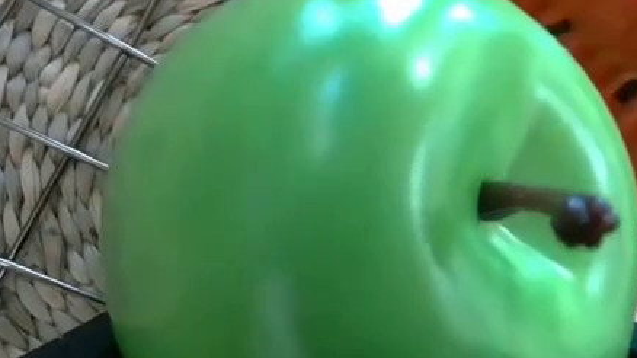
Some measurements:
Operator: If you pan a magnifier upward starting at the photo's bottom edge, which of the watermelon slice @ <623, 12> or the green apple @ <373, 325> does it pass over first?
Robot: The green apple.
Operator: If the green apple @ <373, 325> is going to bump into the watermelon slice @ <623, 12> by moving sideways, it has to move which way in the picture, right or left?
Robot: Right.
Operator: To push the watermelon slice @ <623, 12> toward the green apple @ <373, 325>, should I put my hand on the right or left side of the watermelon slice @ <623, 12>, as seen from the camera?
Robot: Right.
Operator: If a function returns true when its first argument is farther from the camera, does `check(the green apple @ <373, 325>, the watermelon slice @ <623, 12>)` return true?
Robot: No.
